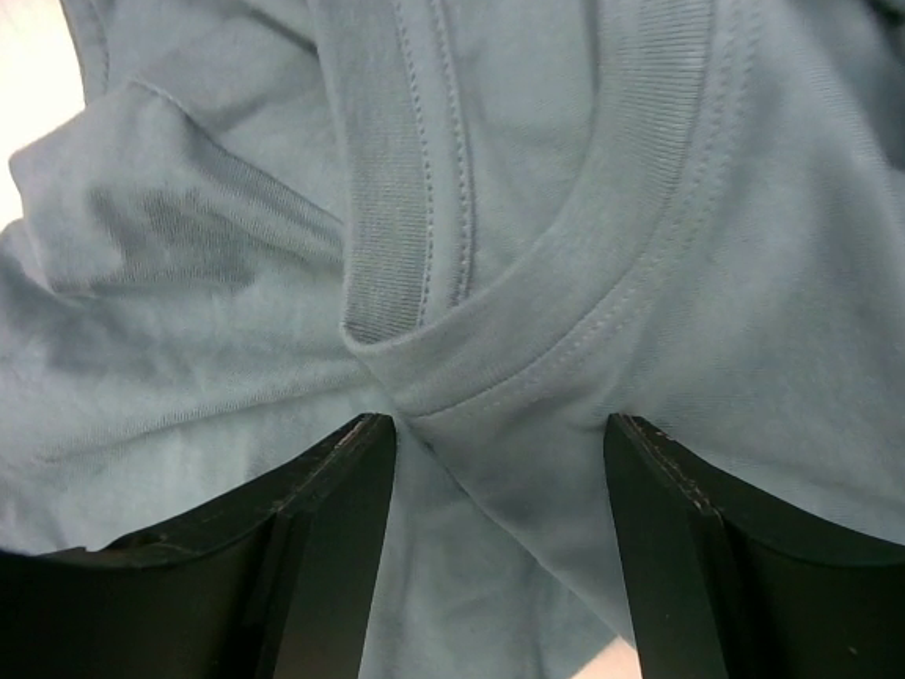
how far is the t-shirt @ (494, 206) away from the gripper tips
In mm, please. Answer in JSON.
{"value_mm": 53}
